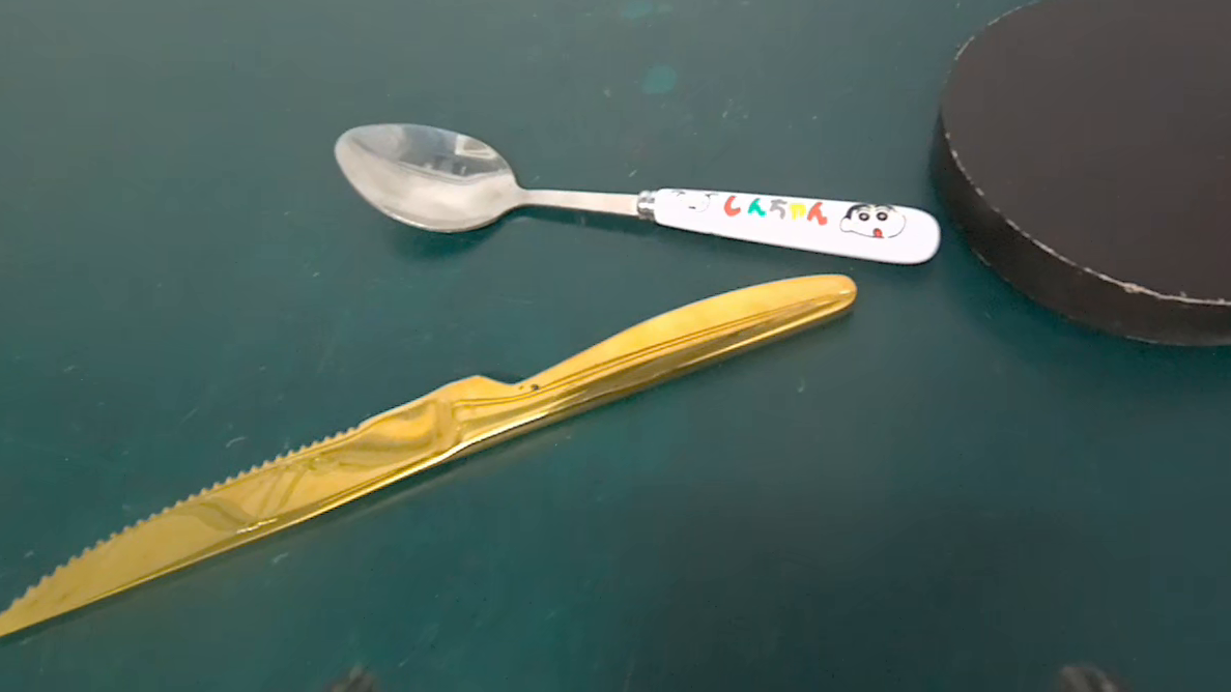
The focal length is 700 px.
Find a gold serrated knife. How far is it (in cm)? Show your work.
Pixel: (475, 410)
Opposite edges: (34, 585), (835, 275)
Size in the image = √((835 − 34)² + (585 − 275)²) = 859 px
Real size ≈ 22.4 cm
Distance = focal length × real size ÷ size in the image = 700 × 22.4 ÷ 859 = 18.3 cm
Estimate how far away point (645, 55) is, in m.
0.28
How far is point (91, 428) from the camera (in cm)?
20.0
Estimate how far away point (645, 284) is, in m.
0.22
